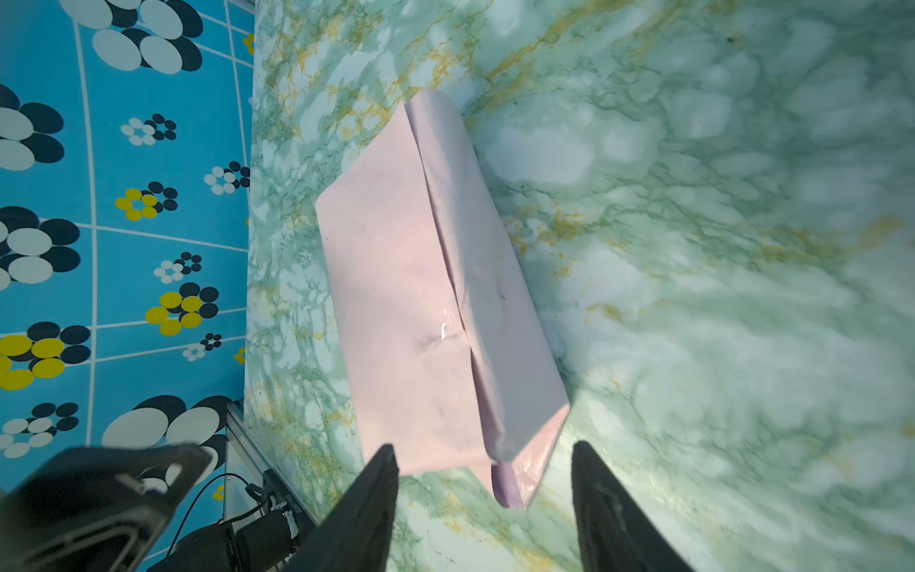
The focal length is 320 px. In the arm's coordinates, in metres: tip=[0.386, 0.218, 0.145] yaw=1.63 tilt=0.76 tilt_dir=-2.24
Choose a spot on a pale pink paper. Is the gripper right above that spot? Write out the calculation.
Pale pink paper: pixel (446, 350)
Spot straight below the gripper: (604, 363)
Offset right in the picture: about -0.062 m
Offset up in the picture: about 0.015 m
Picture right, in the arm's axes = (cos(yaw), sin(yaw)) = (cos(1.63), sin(1.63)) = (-0.059, 0.998)
Picture up, in the arm's axes = (-sin(yaw), cos(yaw)) = (-0.998, -0.059)
Move = offset right * picture right + offset up * picture up = -0.062 * (-0.059, 0.998) + 0.015 * (-0.998, -0.059) = (-0.011, -0.063) m
Goal = tip + move = (0.386, 0.218) + (-0.011, -0.063) = (0.375, 0.155) m
Length of the move = sqrt((-0.011)^2 + (-0.063)^2) = 0.064 m
Lined up (within 0.02 m)? 0.064 >= 0.02, so no
